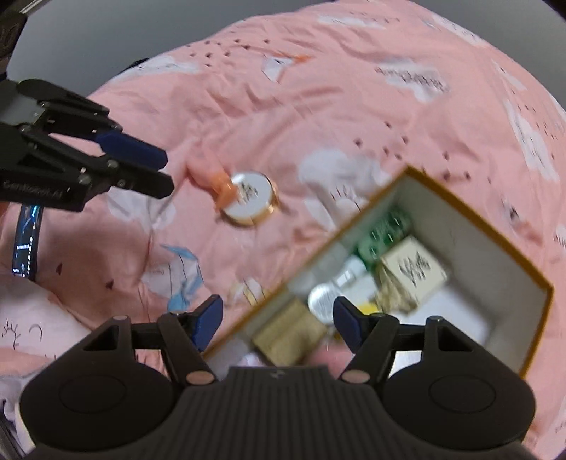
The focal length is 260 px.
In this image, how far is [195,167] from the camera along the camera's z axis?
35.0 cm

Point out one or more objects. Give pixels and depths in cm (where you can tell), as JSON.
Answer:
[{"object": "phone-like screen", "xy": [27, 241]}, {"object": "green packet", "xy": [386, 230], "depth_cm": 27.5}, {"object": "beige printed carton", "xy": [414, 269], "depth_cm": 26.2}, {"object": "open orange box", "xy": [471, 219], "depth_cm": 21.0}, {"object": "silver lid", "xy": [324, 301], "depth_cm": 25.8}, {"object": "tan block", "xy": [290, 333], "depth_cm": 22.1}]

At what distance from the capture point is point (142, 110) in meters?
0.33

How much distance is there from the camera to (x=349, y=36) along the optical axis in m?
0.48

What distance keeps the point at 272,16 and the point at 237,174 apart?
0.58 metres

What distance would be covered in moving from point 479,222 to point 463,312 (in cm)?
12.2

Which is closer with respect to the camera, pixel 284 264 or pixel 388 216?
pixel 388 216

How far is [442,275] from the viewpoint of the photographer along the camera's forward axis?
0.842 feet

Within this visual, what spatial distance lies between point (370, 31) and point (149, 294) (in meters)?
0.71

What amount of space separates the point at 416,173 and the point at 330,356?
0.19 meters

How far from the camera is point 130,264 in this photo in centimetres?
30.2

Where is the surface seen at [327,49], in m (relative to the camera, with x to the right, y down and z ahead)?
(0.112, -0.426, 0.484)

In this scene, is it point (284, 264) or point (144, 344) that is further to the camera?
point (284, 264)

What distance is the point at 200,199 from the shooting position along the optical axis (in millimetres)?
360

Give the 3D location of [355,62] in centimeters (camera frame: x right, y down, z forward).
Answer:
(17.2, -38.6, 47.5)

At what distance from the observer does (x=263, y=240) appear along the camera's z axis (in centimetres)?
32.7

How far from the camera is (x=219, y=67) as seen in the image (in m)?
0.42

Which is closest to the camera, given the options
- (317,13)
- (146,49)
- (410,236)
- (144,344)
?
(144,344)
